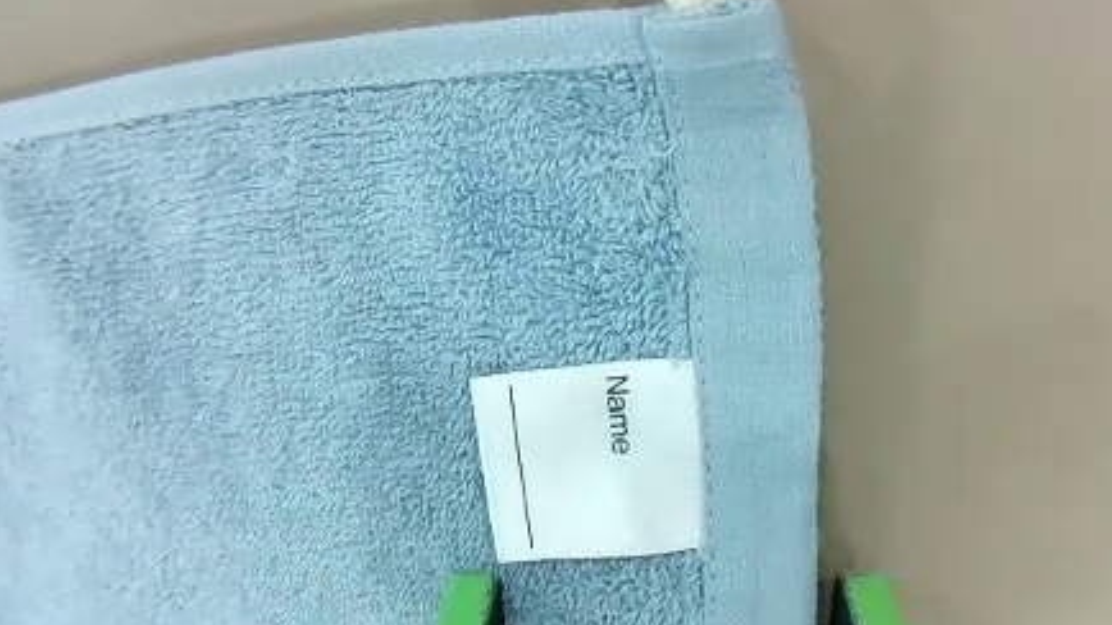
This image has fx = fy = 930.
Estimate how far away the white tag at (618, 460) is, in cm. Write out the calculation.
Actual span: about 3.4 cm
Edges: (483, 473), (699, 453)
Apparent span = sqrt((699 - 483)^2 + (473 - 453)^2) = 217 px
Depth = focal length * actual span / apparent span = 930 * 3.4 / 217 = 14.6 cm
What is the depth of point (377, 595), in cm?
15.1
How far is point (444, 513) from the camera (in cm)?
14.6
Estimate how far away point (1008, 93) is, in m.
0.134
